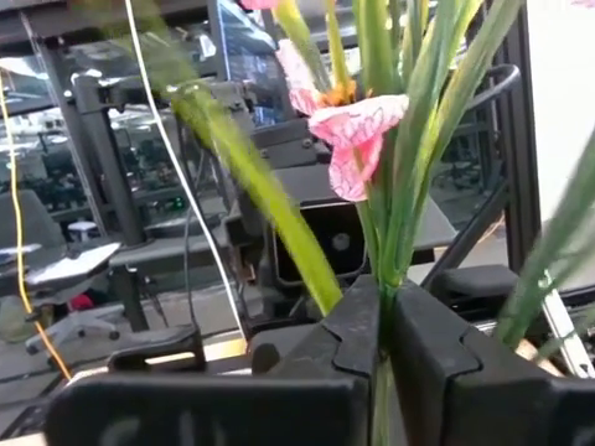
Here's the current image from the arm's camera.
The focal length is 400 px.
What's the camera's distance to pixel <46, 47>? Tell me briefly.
Somewhere near 2.8 m.
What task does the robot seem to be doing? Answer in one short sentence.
It seems to be holding or moving a flower by its stem.
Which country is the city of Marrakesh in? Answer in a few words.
Morocco, in North Africa
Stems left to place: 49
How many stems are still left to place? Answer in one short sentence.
There are 49 stems left to place.
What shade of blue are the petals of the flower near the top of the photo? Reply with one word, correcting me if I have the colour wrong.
Pink
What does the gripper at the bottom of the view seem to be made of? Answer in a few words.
Black plastic or rubber
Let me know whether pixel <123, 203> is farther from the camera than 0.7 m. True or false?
True.
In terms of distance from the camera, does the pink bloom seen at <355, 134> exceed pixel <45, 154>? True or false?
False.
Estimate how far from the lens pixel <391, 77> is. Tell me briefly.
Looks like 0.1 m.
